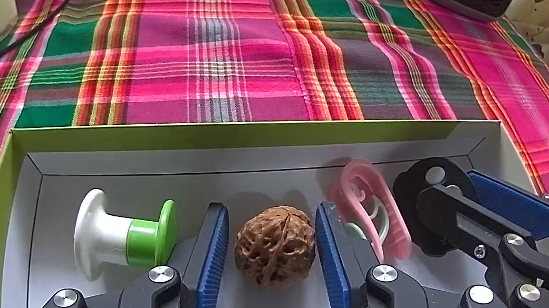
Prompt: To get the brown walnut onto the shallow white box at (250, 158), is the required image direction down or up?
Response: up

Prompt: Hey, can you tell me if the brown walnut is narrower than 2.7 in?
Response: yes

